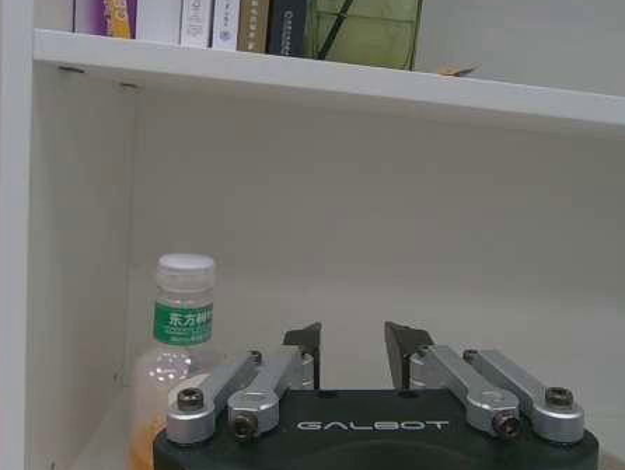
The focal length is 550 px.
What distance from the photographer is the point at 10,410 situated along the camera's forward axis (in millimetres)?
373

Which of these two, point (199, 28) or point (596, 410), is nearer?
point (199, 28)

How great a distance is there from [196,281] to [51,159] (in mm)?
128

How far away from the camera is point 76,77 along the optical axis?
1.319 ft

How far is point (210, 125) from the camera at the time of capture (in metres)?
0.582

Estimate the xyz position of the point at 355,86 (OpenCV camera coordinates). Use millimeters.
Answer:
(27, -93, 343)

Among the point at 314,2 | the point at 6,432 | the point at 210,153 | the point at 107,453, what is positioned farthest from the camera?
the point at 210,153

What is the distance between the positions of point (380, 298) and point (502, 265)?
0.473 feet

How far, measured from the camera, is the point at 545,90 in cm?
34.9

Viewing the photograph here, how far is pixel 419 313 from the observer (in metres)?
0.632

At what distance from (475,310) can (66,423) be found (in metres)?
0.431

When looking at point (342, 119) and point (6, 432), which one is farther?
point (342, 119)

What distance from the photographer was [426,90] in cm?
34.5

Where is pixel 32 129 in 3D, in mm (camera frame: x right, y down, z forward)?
(-173, -65, 343)

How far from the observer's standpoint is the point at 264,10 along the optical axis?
0.381m

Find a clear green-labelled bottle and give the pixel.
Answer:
(173, 392)

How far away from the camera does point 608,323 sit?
644mm

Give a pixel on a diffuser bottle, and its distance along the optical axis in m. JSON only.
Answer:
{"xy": [367, 4], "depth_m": 0.442}

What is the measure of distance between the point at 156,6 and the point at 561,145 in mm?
449
